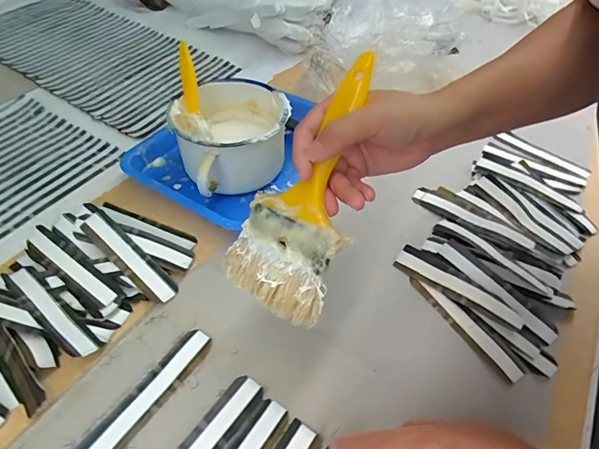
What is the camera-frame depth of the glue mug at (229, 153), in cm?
55.0
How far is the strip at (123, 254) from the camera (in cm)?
45.3
